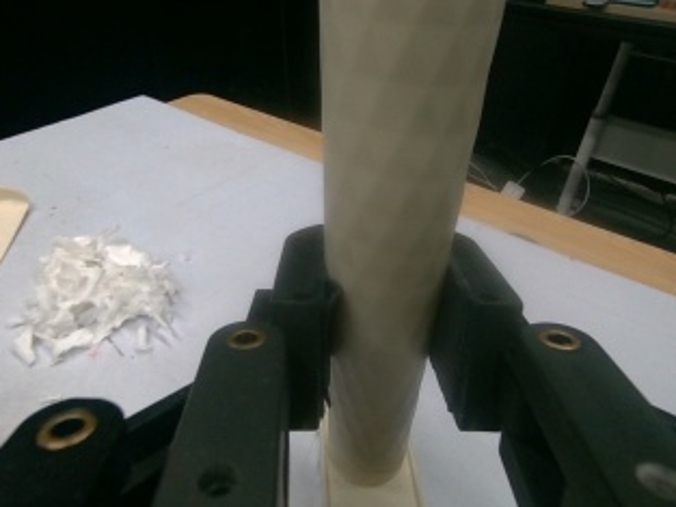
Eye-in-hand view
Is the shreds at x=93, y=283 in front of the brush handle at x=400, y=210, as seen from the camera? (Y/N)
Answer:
N
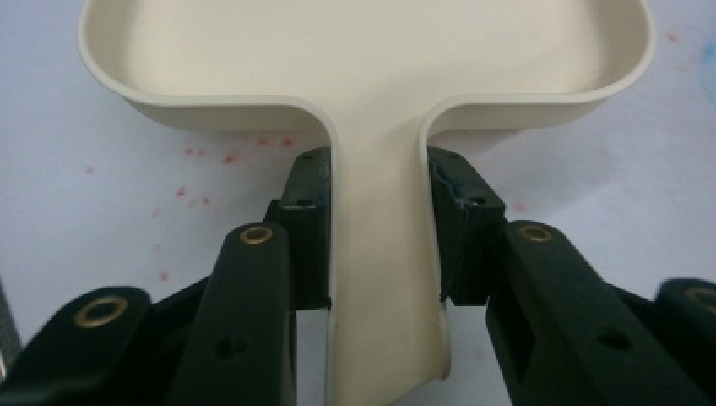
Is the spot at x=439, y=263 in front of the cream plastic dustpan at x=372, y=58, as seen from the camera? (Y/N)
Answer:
Y
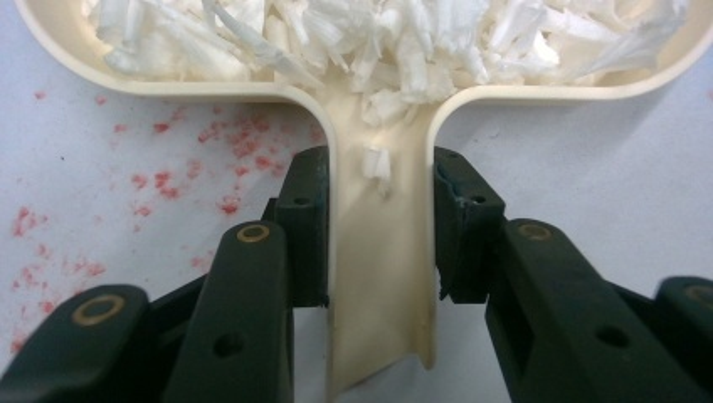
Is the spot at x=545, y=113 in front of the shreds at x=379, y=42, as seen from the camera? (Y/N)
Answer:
N
